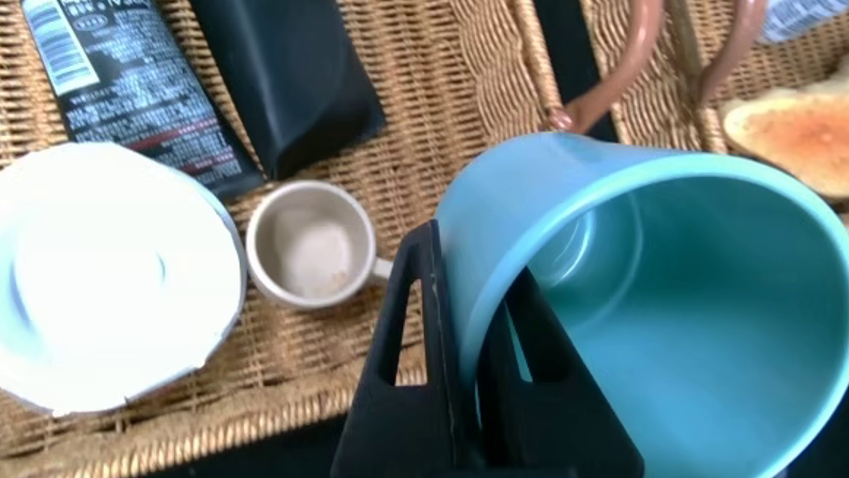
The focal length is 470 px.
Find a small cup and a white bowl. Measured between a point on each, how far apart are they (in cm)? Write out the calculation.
Small cup: pixel (306, 244), depth ≈ 23.3 cm
White bowl: pixel (94, 278), depth ≈ 19.2 cm
Offset across the image ≈ 8.0 cm
Depth offset = 23.3 − 19.2 = 4.1 cm
Distance = √(offset across the image² + depth offset²) = √(8.0² + 4.1²) = 9.0 cm
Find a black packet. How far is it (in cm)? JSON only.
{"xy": [129, 81], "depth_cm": 20.2}
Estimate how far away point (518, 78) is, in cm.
24.3
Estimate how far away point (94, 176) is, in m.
0.177
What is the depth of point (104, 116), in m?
0.203
